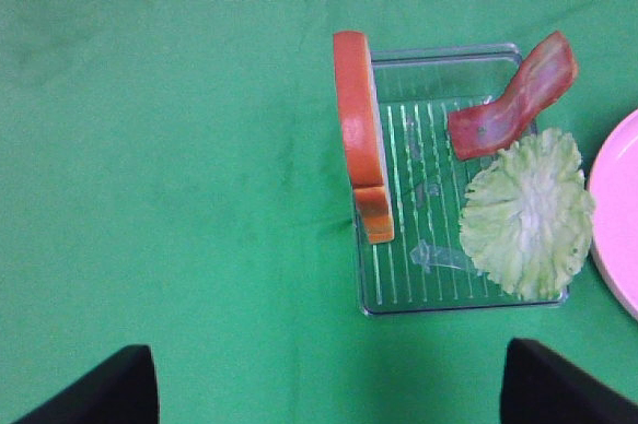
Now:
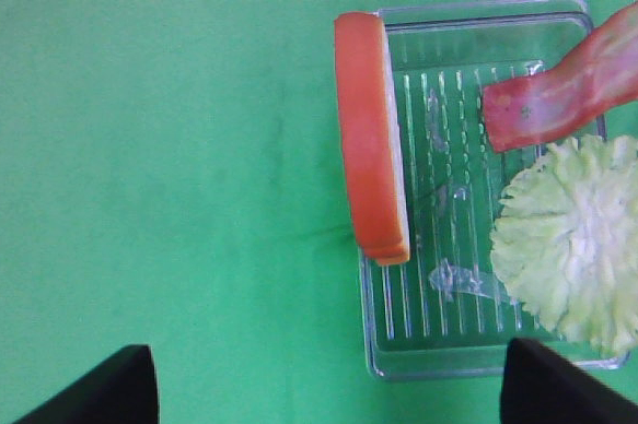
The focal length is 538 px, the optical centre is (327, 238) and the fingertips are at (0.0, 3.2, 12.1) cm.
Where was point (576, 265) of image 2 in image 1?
[526, 237]
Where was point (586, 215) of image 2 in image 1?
[529, 197]
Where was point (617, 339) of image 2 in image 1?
[558, 280]
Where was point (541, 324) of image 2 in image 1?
[503, 289]
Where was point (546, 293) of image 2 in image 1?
[505, 264]
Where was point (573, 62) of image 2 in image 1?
[512, 88]
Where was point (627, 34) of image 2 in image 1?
[544, 59]
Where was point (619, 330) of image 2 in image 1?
[559, 273]
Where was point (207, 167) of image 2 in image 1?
[233, 172]
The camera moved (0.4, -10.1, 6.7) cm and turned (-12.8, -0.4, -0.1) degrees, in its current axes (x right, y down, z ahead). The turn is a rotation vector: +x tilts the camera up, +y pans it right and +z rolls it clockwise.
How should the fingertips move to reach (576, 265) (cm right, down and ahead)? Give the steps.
Match in image 1: (526, 237)
Lens distortion: small
With the camera's turn undone = (526, 237) rotated by (12.8, 0.4, 0.1) degrees = (536, 115)
Shift in y = 115 − 265 = -150 px
Pixels from centre = 115 − 238 = -123 px
Depth = (focal length × move down − pixels from centre × move ahead) / shift = (538 × (-10.1) − (-123) × 6.7) / (-150) = (-5433.8 − (-824.1)) / (-150) = -4609.7 / (-150) = 30.7 cm
Right of the camera = (x − centre x) × depth / focal length = (576 − 327) × 30.7 / 538 = 14.2 cm
Down from the camera = (y − centre y) × depth / focal length = (265 − 238) × 30.7 / 538 = 1.5 cm
From the fingertips = (right, down, depth) − fingertips = (14.2, 1.5, 30.7) − (0.0, 3.2, 12.1) = (14.2, -1.7, 18.6) cm
Between the fingers? no
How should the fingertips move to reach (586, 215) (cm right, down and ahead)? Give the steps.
Match in image 1: (529, 197)
Lens distortion: small
With the camera's turn undone = (529, 197) rotated by (12.8, 0.4, 0.1) degrees = (542, 72)
Shift in y = 72 − 215 = -143 px
Pixels from centre = 72 − 238 = -166 px
Depth = (focal length × move down − pixels from centre × move ahead) / shift = (538 × (-10.1) − (-166) × 6.7) / (-143) = (-5433.8 − (-1112.2)) / (-143) = -4321.6 / (-143) = 30.2 cm
Right of the camera = (x − centre x) × depth / focal length = (586 − 327) × 30.2 / 538 = 14.5 cm
Down from the camera = (y − centre y) × depth / focal length = (215 − 238) × 30.2 / 538 = -1.3 cm
From the fingertips = (right, down, depth) − fingertips = (14.5, -1.3, 30.2) − (0.0, 3.2, 12.1) = (14.5, -4.5, 18.1) cm
Between the fingers? no
